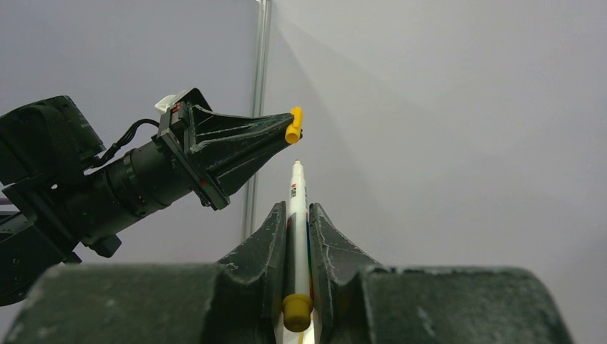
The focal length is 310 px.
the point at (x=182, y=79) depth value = 80.8 cm
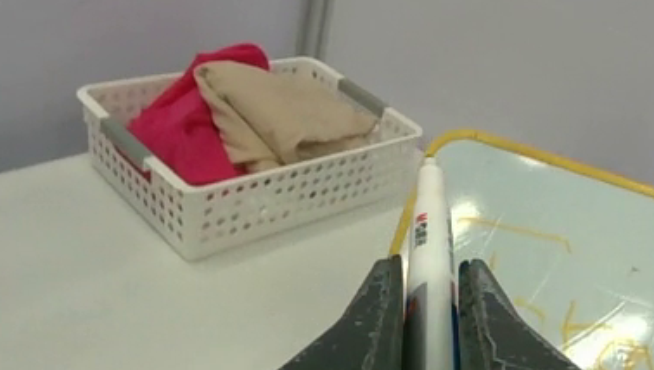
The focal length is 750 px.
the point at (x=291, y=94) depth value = 80.3 cm
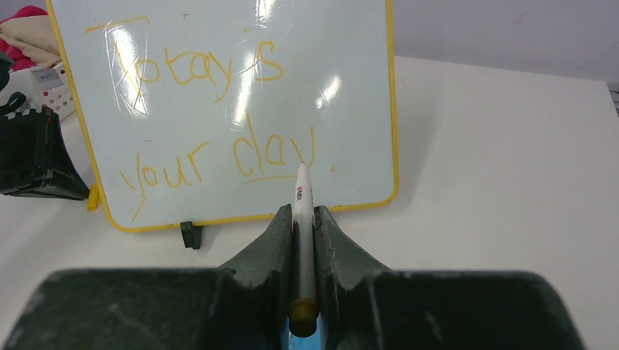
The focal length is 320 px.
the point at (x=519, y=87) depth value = 53.9 cm
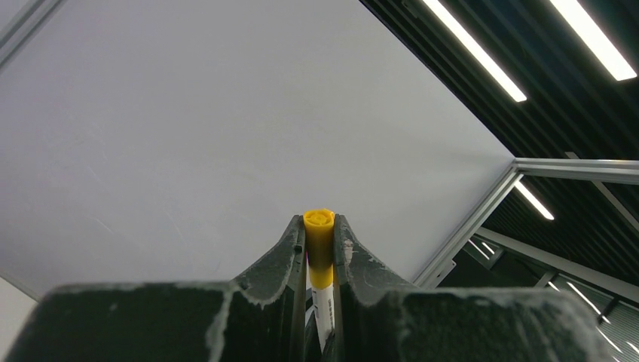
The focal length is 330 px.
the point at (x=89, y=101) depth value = 69.2 cm
